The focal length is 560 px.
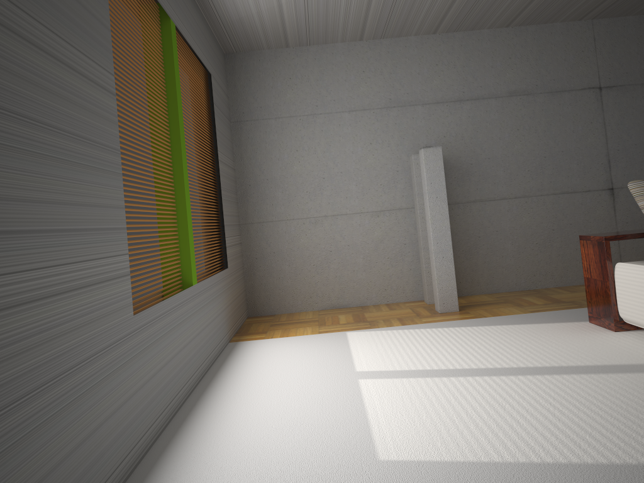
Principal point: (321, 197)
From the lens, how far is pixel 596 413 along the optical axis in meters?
2.63

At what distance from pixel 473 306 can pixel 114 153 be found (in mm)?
4299

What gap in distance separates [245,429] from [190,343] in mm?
1003

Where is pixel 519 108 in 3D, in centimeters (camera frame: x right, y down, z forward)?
(236, -106, 665)

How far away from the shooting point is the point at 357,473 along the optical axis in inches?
88.5

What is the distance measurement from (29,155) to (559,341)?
3.68m

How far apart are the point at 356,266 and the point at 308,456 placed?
13.5 feet

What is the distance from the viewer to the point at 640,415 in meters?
2.56

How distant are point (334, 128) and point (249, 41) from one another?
4.55 feet

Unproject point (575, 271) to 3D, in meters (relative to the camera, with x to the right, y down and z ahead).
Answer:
(3.00, 0.88, 6.56)

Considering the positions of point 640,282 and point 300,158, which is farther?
point 300,158

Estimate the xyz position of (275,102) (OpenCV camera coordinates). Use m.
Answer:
(-0.56, -1.12, 6.63)

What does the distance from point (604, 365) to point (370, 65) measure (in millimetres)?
4331

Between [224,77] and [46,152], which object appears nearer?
[46,152]

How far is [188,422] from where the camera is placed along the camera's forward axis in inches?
120

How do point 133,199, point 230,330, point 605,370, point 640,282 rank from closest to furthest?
point 133,199 < point 605,370 < point 640,282 < point 230,330

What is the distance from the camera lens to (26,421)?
5.45 feet

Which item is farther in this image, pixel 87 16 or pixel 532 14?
pixel 532 14

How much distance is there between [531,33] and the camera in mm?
6689

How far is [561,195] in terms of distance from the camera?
660cm

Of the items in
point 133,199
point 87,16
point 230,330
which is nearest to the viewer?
point 87,16

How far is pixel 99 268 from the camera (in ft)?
7.57

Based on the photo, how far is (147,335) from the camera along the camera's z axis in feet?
9.32
